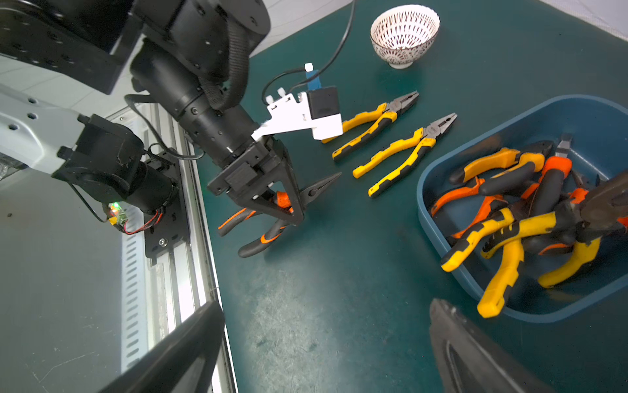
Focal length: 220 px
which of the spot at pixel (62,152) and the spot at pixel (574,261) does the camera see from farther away The spot at pixel (62,152)
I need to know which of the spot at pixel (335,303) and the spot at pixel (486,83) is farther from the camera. The spot at pixel (486,83)
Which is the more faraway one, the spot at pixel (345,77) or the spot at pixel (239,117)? The spot at pixel (345,77)
